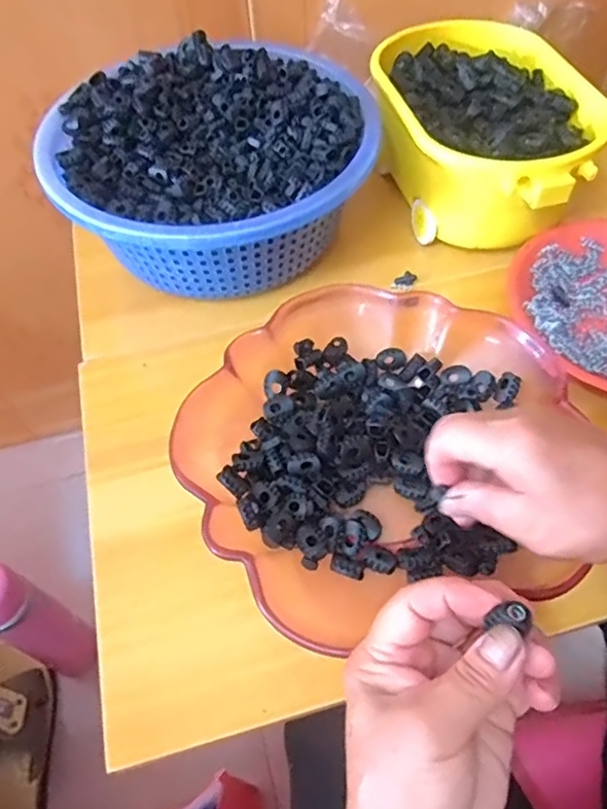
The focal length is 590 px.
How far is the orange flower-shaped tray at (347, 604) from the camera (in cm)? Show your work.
Endpoints: (182, 401), (567, 401)
Actual span ~ 25.8 cm
Span in the image = 567 - 182 = 385 px
Depth = focal length * actual span / span in the image = 590 * 25.8 / 385 = 39.5 cm
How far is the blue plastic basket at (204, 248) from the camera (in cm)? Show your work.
Endpoints: (33, 158), (378, 158)
Actual span ~ 31.0 cm
Span in the image = 378 - 33 = 345 px
Depth = focal length * actual span / span in the image = 590 * 31.0 / 345 = 53.0 cm
